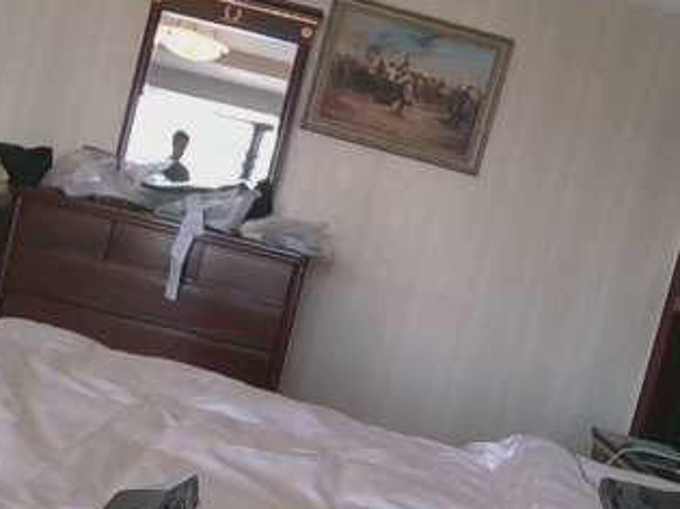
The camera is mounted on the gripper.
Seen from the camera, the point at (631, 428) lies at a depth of 3.77 m.
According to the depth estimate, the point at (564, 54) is 3.76 m from the camera.
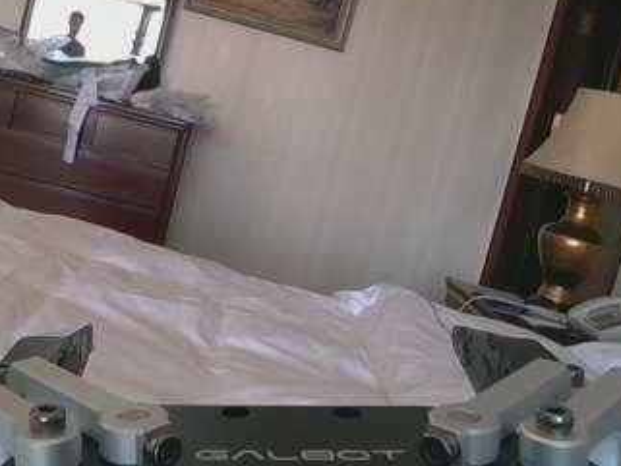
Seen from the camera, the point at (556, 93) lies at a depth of 3.75 m.
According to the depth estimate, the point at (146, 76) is 3.45 m from the camera.
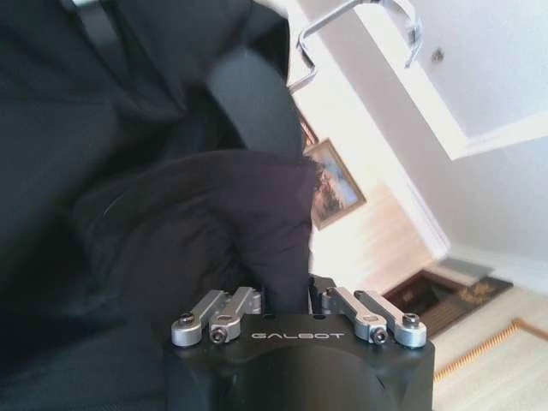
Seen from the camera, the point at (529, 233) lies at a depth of 2.38 m.
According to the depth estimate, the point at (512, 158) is 2.11 m from the camera.
